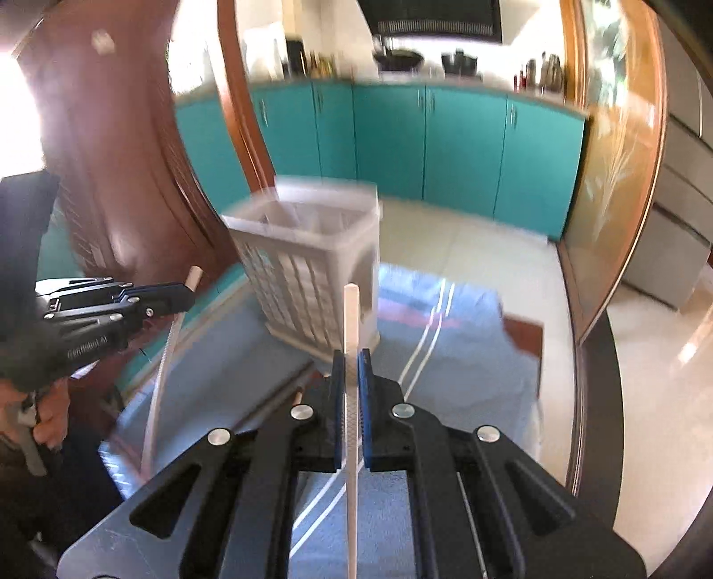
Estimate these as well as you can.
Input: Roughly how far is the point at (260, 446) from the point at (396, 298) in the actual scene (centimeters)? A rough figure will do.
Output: 32 centimeters
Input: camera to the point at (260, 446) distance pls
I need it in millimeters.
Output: 62 millimeters
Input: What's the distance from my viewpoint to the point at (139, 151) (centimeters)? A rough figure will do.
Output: 20 centimeters
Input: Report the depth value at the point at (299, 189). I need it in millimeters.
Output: 274 millimeters
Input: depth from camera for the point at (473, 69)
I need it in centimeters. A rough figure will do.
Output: 106 centimeters
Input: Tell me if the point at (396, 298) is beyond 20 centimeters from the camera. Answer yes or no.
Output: Yes
